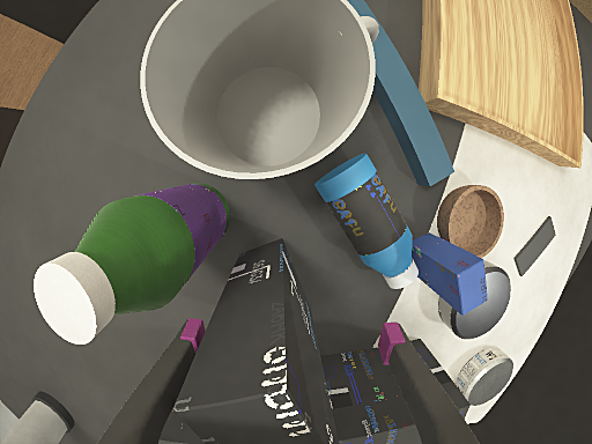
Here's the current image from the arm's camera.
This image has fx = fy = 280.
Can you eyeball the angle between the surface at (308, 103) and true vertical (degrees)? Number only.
90
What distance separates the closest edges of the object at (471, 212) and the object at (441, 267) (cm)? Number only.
0.6
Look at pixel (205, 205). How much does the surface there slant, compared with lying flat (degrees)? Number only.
90
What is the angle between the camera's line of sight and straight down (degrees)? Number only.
12
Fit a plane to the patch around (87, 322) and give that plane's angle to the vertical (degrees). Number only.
90
